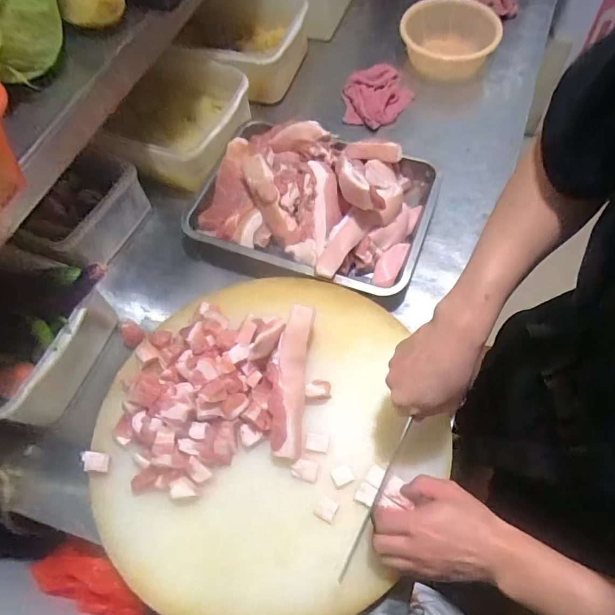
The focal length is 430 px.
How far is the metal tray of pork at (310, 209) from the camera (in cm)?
64.4
